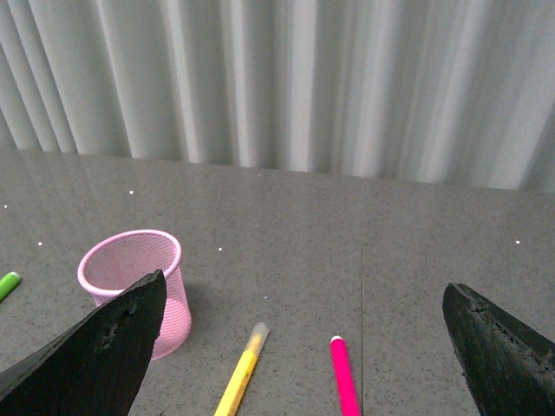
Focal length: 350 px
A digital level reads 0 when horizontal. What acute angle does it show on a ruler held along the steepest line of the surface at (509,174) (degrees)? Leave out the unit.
90
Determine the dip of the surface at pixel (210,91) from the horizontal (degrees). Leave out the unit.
89
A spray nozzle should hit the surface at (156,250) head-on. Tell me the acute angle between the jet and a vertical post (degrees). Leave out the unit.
80
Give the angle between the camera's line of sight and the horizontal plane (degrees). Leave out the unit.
31
